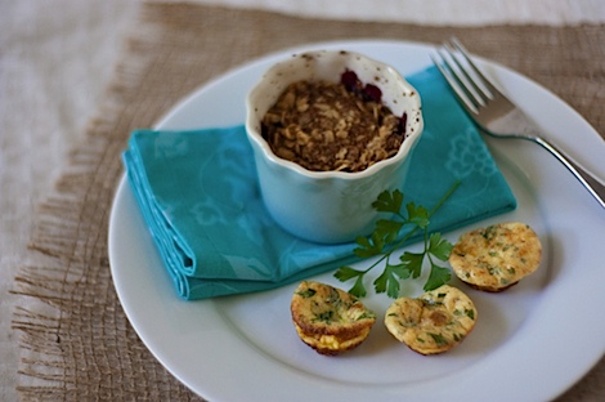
Can I get the width of the white ceramic ramekin?
=> 3.2 inches.
Before I pick it up, is the parsley sprig wider than 5 inches? Write 1 for yes and 0 for no.
=> 0
What's your best estimate of how long the egg muffin with herbs @ (496,255) is?
=> 1.8 inches.
What is the true length of the folded cloth napkin @ (236,214), not its size in pixels?
=> 7.3 inches.
Measure the egg muffin with herbs @ (496,255) to the parsley sprig @ (394,242), straight line.
=> 2.1 inches.
How far off is the white ceramic ramekin @ (328,190) from the folded cloth napkin @ (236,214)?
=> 2.4 inches.
